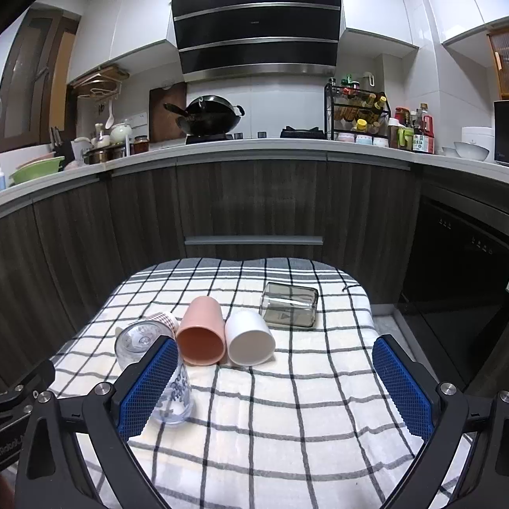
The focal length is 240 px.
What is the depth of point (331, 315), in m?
0.439
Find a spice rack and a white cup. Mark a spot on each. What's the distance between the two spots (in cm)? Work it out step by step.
Spice rack: pixel (358, 114), depth ≈ 107.1 cm
White cup: pixel (250, 339), depth ≈ 31.4 cm
Difference across the image ≈ 107.2 cm
Depth difference = 107.1 - 31.4 = 75.7 cm
Straight-line distance = √(difference across the image² + depth difference²) = √(107.2² + 75.7²) = 131.2 cm
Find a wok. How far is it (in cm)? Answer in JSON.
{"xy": [209, 114], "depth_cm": 88.9}
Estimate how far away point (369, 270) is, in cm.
103.0
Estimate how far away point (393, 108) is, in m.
1.037
